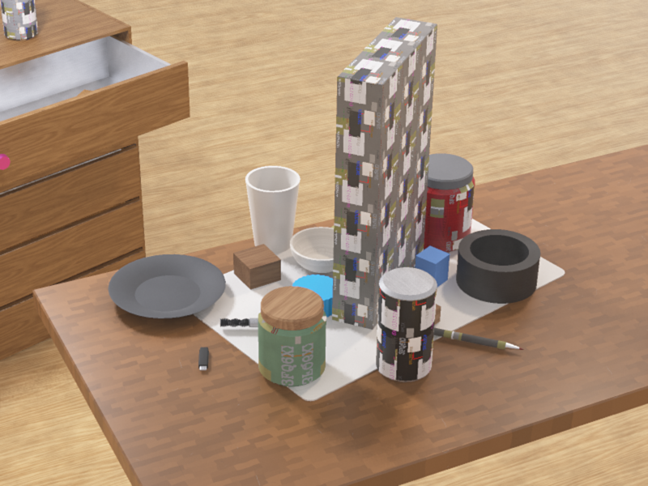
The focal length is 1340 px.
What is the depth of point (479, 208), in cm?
192.0
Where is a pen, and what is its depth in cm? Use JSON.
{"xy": [474, 339], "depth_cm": 162.8}
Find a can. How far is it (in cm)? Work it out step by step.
Pixel: (406, 324)
Opposite edges: (402, 382), (409, 268)
Apparent size = √((409 - 402)² + (382 - 268)²) = 114 px
Real size ≈ 13.4 cm
Distance from the camera = focal length · real size / apparent size = 1340 · 13.4 / 114 = 157.5 cm
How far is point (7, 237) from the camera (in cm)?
265.7
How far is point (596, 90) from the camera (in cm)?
396.6
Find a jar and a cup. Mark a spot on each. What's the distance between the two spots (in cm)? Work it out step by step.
Jar: pixel (449, 202), depth ≈ 176.5 cm
Cup: pixel (273, 206), depth ≈ 175.6 cm
Gap across the image ≈ 23.1 cm
Depth gap = 176.5 - 175.6 = 0.9 cm
Total distance = √(gap across the image² + depth gap²) = √(23.1² + 0.9²) = 23.1 cm
